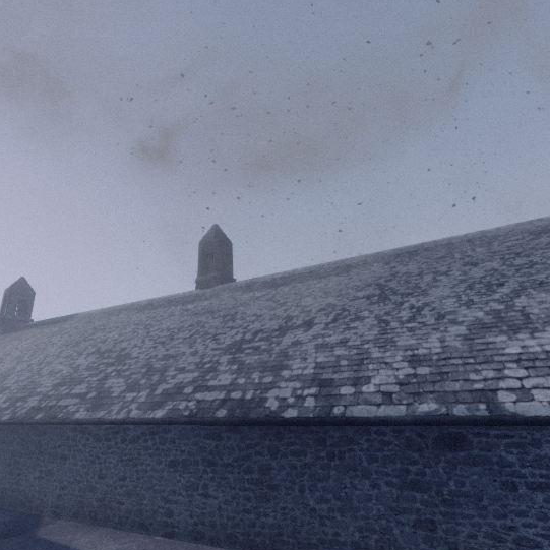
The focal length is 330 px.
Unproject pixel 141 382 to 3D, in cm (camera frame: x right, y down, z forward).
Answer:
(-464, 383, 1149)

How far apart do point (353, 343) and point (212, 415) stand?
429cm

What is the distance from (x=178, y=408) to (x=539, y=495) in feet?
27.5

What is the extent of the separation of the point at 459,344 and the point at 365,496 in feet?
13.3

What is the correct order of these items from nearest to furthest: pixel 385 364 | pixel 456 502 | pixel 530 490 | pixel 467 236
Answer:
1. pixel 530 490
2. pixel 456 502
3. pixel 385 364
4. pixel 467 236

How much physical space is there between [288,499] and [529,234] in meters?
11.7

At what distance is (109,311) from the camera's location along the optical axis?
21.4 metres

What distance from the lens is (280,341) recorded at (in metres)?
10.7

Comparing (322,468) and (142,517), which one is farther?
(142,517)

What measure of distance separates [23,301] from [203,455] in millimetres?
26458

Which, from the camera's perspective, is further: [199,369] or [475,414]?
[199,369]

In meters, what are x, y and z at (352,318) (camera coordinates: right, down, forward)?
(2.51, 1.45, 10.33)

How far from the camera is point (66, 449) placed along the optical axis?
10.8m

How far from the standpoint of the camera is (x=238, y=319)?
44.7 ft

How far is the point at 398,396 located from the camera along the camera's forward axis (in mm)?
6874

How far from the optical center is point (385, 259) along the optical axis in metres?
13.8

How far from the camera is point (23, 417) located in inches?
479

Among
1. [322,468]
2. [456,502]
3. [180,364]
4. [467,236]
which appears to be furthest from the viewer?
[467,236]

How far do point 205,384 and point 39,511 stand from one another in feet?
23.3

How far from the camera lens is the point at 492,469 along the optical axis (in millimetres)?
5608

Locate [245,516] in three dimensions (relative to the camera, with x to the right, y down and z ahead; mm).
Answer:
(-680, 5730, 7463)

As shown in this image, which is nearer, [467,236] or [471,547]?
[471,547]

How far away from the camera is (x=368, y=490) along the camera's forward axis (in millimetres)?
6437
